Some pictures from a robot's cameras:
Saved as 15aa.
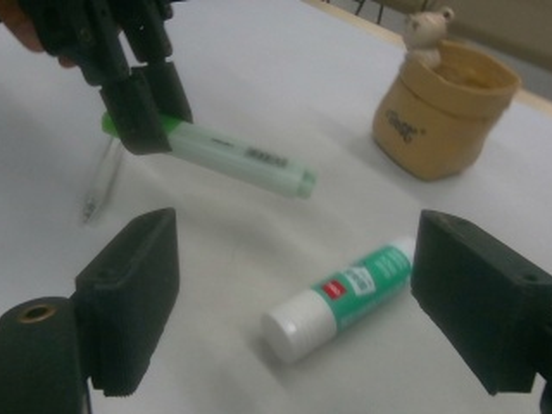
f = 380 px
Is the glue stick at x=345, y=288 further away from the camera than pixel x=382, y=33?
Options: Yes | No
No
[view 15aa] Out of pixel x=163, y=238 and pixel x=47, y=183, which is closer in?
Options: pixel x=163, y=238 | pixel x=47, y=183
pixel x=163, y=238
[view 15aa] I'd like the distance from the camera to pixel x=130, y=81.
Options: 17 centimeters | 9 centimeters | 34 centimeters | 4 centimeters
17 centimeters
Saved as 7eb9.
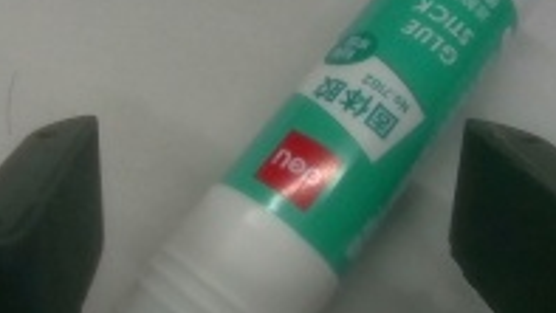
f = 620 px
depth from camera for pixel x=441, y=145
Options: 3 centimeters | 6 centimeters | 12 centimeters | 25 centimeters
12 centimeters
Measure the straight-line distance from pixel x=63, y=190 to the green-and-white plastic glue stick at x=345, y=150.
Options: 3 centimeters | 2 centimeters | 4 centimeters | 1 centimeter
4 centimeters
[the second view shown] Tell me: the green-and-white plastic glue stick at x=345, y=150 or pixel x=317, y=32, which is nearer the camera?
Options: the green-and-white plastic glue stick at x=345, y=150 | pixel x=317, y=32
the green-and-white plastic glue stick at x=345, y=150
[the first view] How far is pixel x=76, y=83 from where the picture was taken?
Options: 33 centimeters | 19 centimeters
33 centimeters
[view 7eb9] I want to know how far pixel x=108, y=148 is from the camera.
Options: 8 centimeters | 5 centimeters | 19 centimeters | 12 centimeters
12 centimeters
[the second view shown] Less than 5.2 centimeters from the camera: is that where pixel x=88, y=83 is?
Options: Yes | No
No
